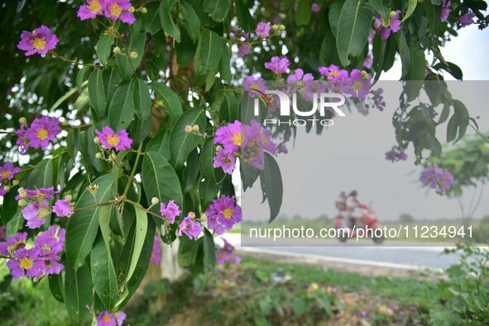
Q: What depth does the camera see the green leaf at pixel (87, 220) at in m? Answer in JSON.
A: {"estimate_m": 1.13}
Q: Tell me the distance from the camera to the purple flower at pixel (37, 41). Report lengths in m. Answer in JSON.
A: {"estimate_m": 1.29}
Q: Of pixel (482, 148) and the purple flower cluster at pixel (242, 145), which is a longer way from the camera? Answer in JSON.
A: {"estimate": "pixel (482, 148)"}
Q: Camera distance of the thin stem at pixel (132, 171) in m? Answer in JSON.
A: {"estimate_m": 1.23}
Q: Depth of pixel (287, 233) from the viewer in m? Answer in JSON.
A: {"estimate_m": 1.38}
